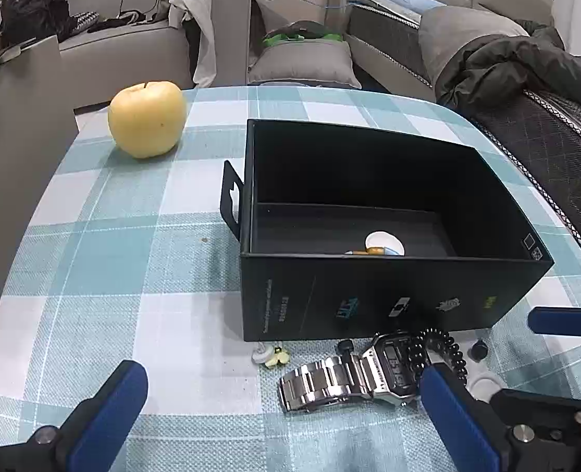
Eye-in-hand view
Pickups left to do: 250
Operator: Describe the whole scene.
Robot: A table covered with a blue and white checked cloth holds an open black box, with a yellow apple behind it to the left and a watch and a beaded band in front. Parts of a gripper show at the bottom of the view. Behind the table are grey seats with cushions and clothes on them.
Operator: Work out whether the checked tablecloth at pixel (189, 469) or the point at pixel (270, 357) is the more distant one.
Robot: The point at pixel (270, 357)
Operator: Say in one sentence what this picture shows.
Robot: A robot gripper is reaching over a table with a checked cloth, where a black open box, a yellow apple, a metal watch and some small items are laid out.
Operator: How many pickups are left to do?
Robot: 250 pickups
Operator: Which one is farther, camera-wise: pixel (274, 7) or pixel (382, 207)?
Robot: Pixel (274, 7)
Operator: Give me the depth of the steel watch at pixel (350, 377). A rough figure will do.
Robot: 14 centimeters
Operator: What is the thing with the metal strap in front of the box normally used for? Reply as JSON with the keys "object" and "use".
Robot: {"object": "wristwatch", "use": "telling the time"}
